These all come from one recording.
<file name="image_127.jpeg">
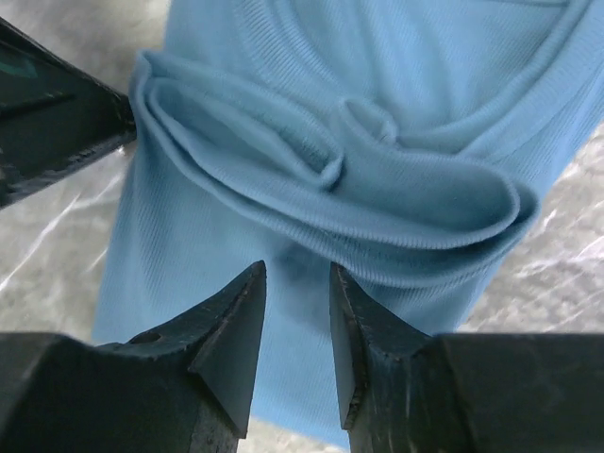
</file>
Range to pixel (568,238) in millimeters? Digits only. 180
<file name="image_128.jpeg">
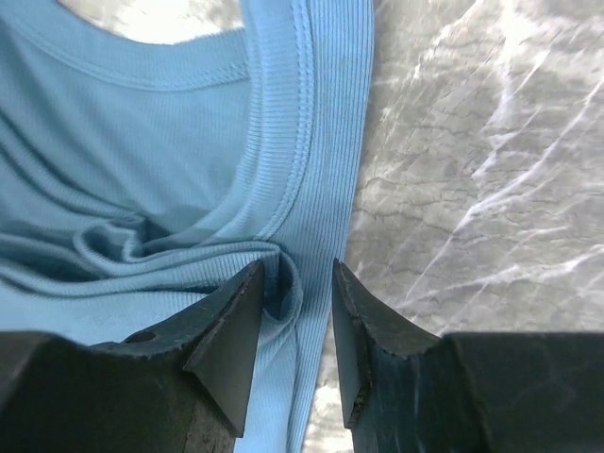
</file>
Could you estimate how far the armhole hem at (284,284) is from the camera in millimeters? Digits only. 163
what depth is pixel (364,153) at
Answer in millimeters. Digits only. 152
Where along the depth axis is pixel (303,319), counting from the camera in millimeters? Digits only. 172
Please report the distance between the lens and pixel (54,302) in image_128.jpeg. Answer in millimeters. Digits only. 156
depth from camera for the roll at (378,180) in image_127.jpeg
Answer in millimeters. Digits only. 156
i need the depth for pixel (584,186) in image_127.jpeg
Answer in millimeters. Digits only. 173
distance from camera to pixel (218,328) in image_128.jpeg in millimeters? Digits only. 84
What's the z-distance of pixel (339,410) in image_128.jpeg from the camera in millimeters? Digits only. 193
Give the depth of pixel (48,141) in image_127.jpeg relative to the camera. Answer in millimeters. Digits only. 124
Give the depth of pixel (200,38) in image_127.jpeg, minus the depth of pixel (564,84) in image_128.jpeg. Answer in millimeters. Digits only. 24
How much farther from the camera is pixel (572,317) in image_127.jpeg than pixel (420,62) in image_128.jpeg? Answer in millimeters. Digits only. 52
